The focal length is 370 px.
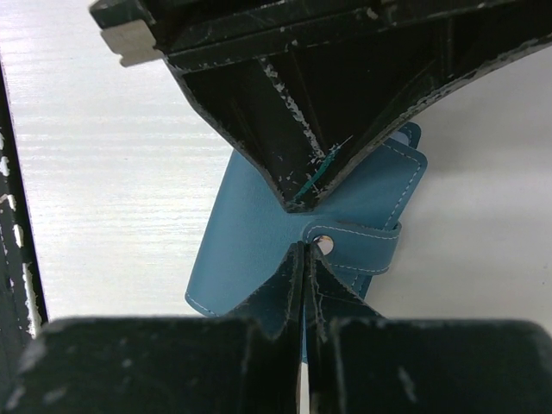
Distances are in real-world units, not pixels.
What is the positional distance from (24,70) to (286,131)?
141 millimetres

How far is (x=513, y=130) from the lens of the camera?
15.6 centimetres

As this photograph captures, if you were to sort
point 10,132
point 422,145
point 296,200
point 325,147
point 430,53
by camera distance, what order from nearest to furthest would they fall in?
point 430,53 → point 325,147 → point 296,200 → point 422,145 → point 10,132

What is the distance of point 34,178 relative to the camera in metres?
0.189

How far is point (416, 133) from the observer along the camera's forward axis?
0.156 meters

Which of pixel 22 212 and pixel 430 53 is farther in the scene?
pixel 22 212

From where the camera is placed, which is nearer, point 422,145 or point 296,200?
point 296,200

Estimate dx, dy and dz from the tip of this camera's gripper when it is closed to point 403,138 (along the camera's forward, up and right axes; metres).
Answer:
(0.008, 0.047, 0.044)

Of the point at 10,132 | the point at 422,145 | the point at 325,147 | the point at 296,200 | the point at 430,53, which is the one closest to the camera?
the point at 430,53

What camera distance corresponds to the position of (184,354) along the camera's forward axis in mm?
33

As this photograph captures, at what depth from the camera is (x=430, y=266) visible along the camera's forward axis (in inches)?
6.75

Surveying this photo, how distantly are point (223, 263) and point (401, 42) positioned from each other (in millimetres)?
113

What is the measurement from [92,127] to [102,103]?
0.040 ft

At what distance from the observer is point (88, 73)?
176 millimetres

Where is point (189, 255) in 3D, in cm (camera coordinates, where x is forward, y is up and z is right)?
(18.6, -2.4, -4.2)

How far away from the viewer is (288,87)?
0.306 ft

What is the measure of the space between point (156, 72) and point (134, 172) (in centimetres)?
4.7

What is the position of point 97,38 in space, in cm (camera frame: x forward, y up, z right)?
(17.3, 7.5, -7.9)

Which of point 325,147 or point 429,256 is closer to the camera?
point 325,147

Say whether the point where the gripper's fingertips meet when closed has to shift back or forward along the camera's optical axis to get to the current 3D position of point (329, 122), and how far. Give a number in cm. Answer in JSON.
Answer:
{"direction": "back", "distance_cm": 4.0}

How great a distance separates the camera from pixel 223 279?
6.44 inches

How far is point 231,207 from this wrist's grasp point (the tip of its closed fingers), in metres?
0.035

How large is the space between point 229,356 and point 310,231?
11.8 centimetres

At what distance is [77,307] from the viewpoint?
198 millimetres

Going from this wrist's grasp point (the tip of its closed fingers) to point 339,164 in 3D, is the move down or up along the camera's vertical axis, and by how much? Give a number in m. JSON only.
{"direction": "up", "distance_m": 0.031}

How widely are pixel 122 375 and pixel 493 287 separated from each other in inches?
7.18

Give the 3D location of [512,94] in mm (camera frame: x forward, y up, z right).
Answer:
(154, 49, 104)
